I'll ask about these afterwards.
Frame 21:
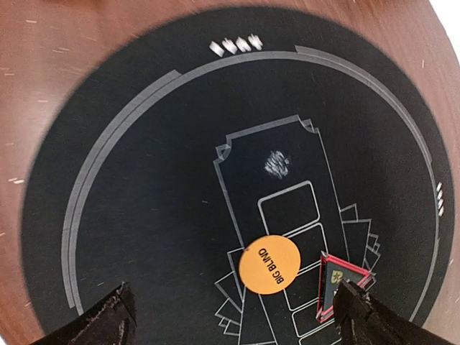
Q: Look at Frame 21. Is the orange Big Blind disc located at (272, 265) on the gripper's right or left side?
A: right
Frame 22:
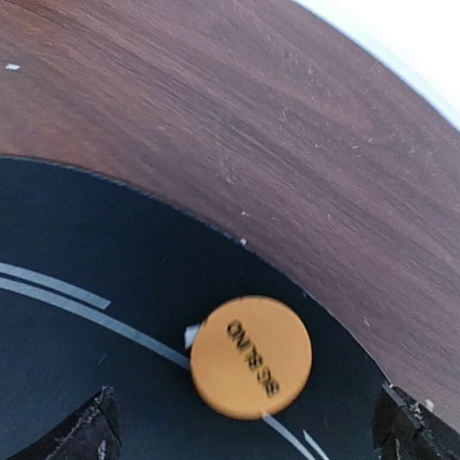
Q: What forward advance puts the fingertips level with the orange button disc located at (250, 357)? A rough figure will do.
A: approx. 3 cm
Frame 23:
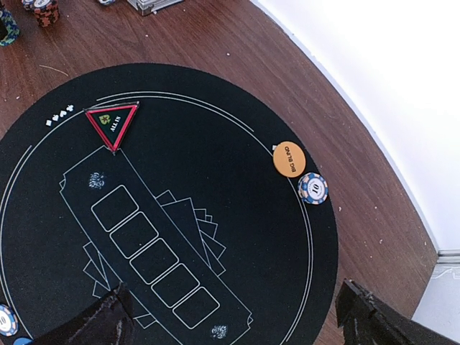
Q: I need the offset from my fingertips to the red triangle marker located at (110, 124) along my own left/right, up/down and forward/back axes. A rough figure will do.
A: 14 cm to the left, 3 cm up and 19 cm forward
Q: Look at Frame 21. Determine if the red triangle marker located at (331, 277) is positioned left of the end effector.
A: no
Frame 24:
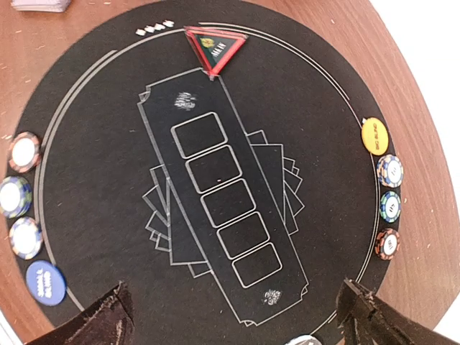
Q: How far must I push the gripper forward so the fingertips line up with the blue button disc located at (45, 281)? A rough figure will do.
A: approx. 5 cm
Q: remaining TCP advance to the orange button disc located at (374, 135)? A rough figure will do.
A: approx. 21 cm
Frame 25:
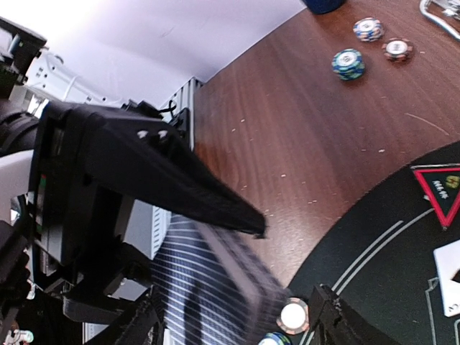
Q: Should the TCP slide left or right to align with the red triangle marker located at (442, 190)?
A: right
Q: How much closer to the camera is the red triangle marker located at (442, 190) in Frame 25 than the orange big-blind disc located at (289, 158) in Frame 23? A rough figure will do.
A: 15 cm
